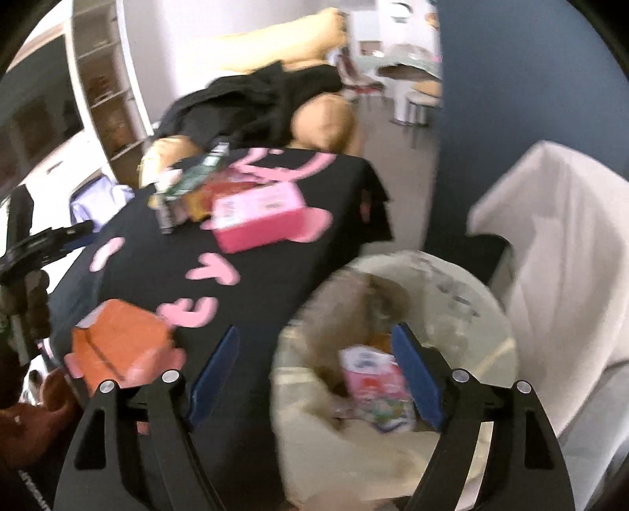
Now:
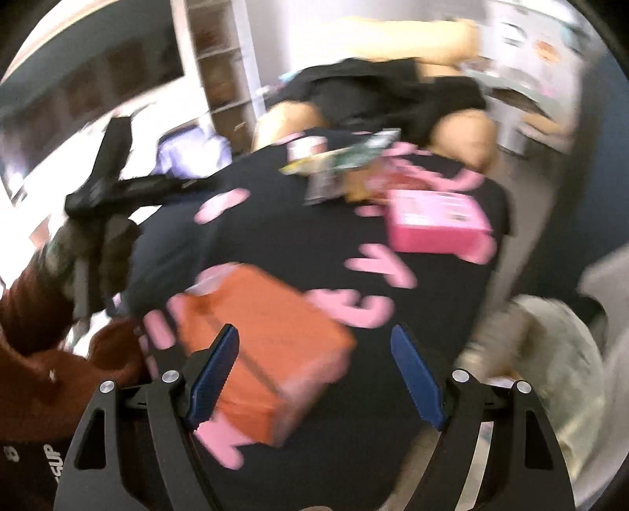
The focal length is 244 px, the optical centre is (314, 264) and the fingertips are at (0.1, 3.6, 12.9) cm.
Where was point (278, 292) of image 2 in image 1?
[133, 313]
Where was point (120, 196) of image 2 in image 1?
[26, 255]
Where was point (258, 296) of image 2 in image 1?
[119, 320]
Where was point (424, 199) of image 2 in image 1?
[243, 199]
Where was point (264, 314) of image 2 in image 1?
[121, 332]
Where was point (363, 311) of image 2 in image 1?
[195, 313]
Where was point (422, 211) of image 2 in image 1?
[234, 212]
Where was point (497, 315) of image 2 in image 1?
[322, 285]
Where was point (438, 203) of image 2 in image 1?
[255, 198]
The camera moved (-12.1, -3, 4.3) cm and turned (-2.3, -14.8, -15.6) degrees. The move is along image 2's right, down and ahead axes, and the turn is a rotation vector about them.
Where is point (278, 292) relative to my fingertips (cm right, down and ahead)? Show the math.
Same point in image 1: (133, 313)
Lens distortion: too large to triangulate
Depth ≈ 22.5 cm
Right of the camera = (x − centre x) × depth ÷ focal length = (278 − 314) × 22.5 ÷ 244 = -3.3 cm
Down from the camera = (y − centre y) × depth ÷ focal length = (292 − 264) × 22.5 ÷ 244 = 2.6 cm
Offset = (right, down, depth) − fingertips = (-3.3, 2.6, 22.5) − (0.1, 3.6, 12.9) = (-3.4, -1.0, 9.6) cm
Between the fingers? no
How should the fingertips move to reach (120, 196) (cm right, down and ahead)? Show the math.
Same point in image 1: (26, 255)
Lens distortion: too large to triangulate
Depth ≈ 16.0 cm
Right of the camera ≈ -17.4 cm
Down from the camera ≈ -6.1 cm
Offset = (right, down, depth) − fingertips = (-17.4, -6.1, 16.0) − (0.1, 3.6, 12.9) = (-17.5, -9.7, 3.1) cm
Between the fingers? no
